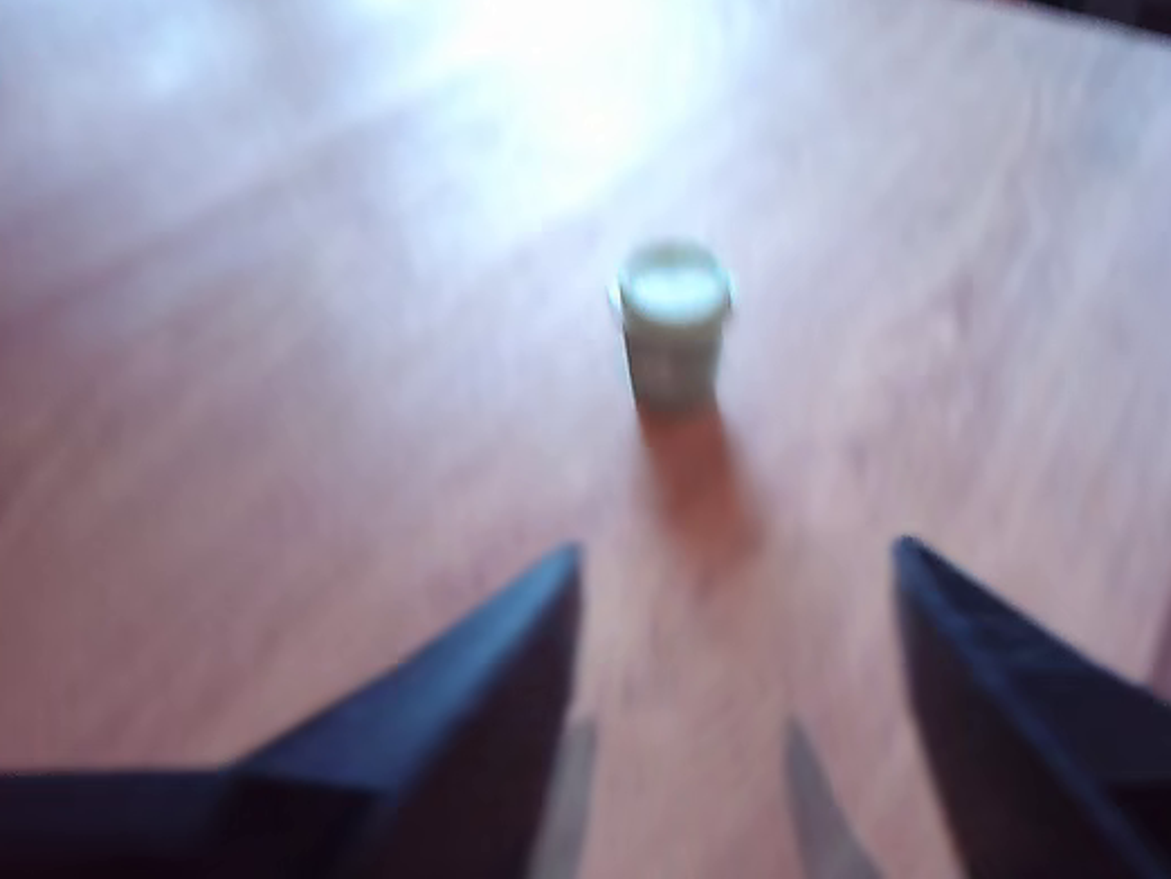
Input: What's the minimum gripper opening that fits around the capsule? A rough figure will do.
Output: The capsule is approximately 0.03 m in width.
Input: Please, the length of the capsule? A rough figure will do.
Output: The longest measurement of the capsule is around 0.05 m.
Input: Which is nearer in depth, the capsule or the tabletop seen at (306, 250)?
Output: Between the capsule and the tabletop, the one closer to the camera is the capsule.
